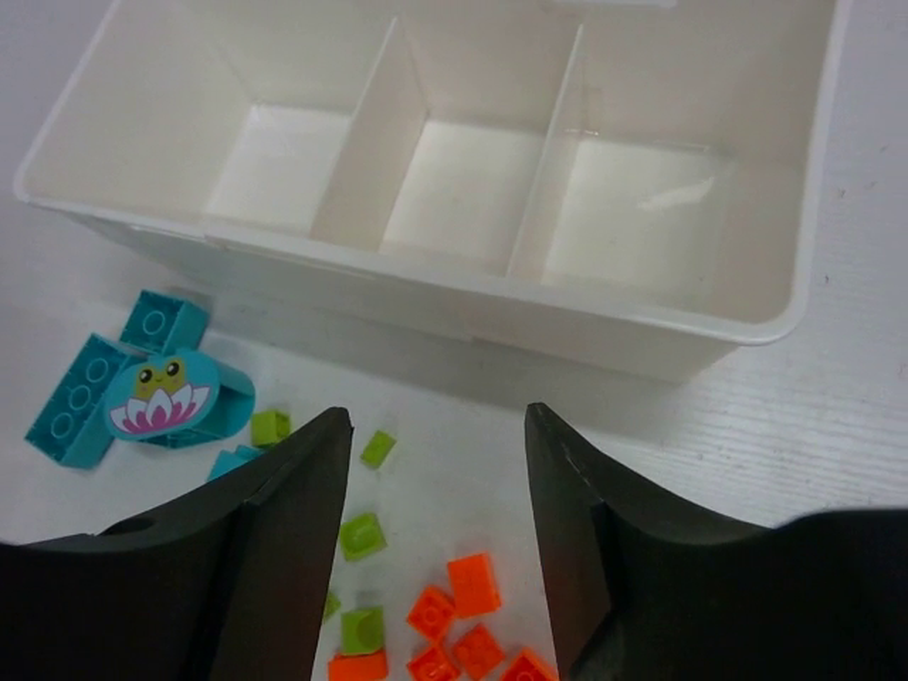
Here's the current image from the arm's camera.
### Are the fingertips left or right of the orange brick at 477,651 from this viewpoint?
left

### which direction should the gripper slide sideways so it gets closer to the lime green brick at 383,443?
left

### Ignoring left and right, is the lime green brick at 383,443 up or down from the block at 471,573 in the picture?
up

